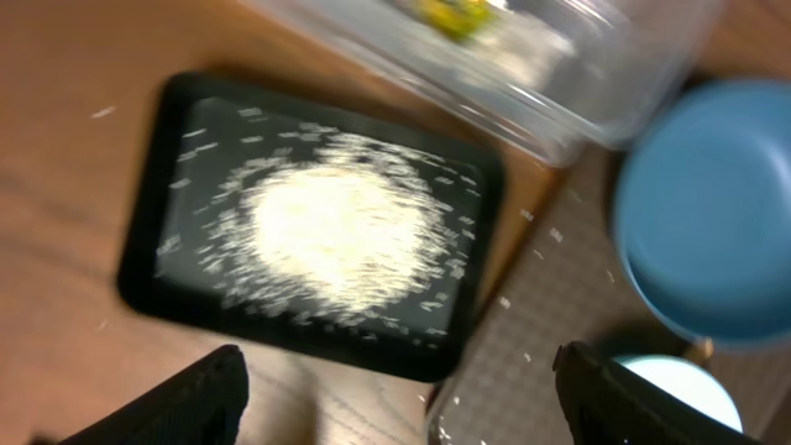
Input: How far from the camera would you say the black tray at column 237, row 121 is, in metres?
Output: 0.332 metres or so.
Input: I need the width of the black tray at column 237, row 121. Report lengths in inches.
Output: Looks like 7.9 inches.
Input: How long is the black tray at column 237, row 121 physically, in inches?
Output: That's around 11.1 inches.
